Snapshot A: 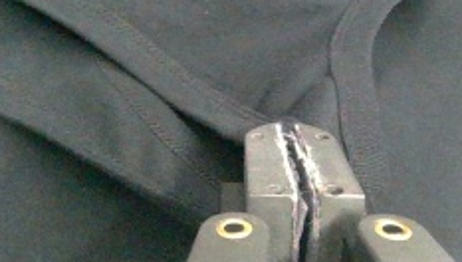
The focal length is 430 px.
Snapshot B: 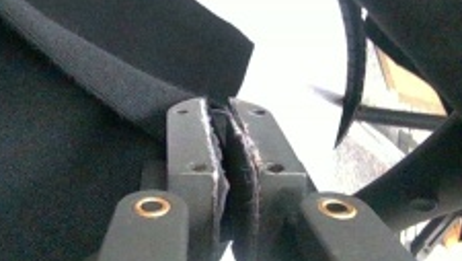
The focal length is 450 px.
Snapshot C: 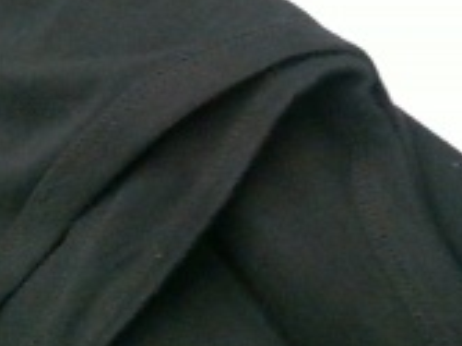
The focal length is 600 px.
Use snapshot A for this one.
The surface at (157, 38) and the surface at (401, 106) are 0.12 m apart.
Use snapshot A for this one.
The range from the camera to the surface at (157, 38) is 0.19 m.
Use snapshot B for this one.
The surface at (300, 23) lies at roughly 0.31 m from the camera.
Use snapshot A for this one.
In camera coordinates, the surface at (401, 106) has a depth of 0.21 m.
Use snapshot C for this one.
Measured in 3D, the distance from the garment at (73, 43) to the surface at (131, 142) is 0.05 m.
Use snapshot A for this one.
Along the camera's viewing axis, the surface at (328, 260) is 0.08 m out.
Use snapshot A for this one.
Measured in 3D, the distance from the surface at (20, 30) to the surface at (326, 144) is 0.13 m.
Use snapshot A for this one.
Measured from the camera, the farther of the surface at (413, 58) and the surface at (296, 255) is the surface at (413, 58).
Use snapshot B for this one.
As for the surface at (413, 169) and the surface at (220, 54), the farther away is the surface at (413, 169).
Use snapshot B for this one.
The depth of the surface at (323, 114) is 0.28 m.
